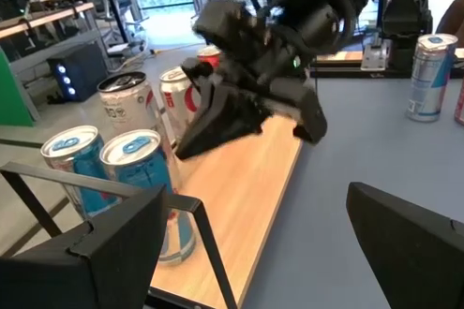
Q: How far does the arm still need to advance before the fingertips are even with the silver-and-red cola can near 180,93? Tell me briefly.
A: 31.0 cm.
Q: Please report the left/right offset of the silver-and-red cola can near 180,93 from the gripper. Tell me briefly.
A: Best guess: 7.8 cm left.
